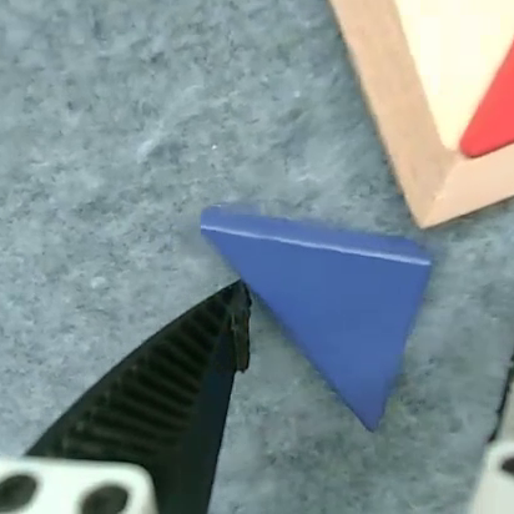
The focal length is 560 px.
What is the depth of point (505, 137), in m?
0.10
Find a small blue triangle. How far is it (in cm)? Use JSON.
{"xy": [343, 290], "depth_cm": 11.4}
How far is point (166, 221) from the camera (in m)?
0.12
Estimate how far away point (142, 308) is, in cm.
12.9
